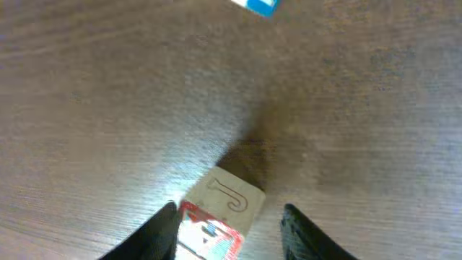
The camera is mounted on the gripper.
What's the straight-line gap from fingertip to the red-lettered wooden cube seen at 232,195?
1.1 cm.

